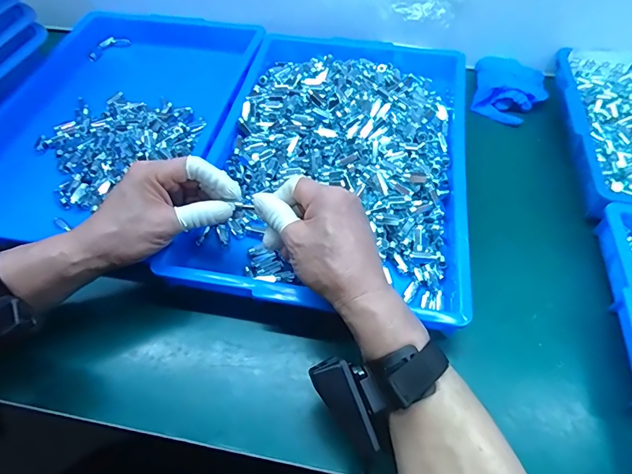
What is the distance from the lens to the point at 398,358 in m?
0.286

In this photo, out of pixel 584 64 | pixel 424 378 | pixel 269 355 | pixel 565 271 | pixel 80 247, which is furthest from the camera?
pixel 584 64

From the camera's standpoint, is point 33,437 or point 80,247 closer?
point 80,247

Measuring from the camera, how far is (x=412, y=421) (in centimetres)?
28.2

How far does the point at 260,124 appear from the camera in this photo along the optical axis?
1.633ft

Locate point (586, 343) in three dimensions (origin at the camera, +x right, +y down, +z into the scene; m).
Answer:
(0.250, 0.098, 0.382)

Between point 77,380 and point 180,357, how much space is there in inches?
3.53

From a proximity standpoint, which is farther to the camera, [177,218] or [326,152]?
[326,152]

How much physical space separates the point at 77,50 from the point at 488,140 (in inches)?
24.07

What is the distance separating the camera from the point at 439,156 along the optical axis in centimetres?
47.4

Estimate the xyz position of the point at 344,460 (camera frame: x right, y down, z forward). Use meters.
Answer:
(0.023, 0.177, 0.329)

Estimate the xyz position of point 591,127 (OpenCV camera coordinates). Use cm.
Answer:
(33.9, -13.6, 50.8)

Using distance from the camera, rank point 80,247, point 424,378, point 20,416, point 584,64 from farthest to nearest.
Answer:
1. point 20,416
2. point 584,64
3. point 80,247
4. point 424,378

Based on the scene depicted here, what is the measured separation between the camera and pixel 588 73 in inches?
22.92

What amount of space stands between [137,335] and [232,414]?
0.124 metres

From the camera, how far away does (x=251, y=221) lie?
0.457 m

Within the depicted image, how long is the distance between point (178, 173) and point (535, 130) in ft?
1.509

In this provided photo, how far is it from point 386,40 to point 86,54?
0.456 m

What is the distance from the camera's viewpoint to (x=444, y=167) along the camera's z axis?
46.7 centimetres

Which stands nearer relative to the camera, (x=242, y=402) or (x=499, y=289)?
(x=242, y=402)

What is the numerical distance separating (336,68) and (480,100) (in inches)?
8.24

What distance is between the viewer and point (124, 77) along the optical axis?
27.07 inches

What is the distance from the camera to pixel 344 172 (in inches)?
17.81
